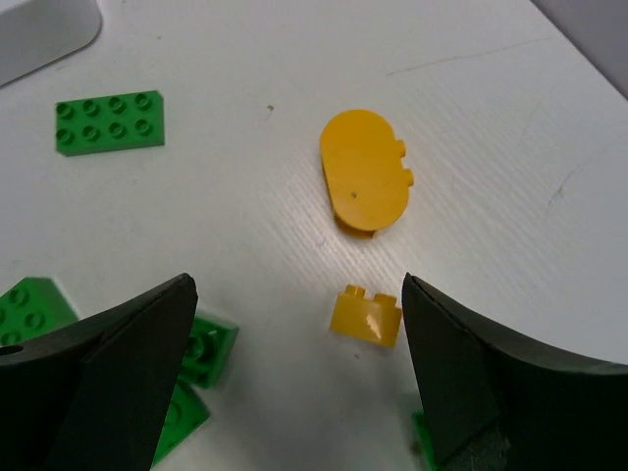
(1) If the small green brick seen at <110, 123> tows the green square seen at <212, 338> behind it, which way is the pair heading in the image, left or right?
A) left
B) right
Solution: A
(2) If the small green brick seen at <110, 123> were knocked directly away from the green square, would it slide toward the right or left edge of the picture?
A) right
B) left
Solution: B
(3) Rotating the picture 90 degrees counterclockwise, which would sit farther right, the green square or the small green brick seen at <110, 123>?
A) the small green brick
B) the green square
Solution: B
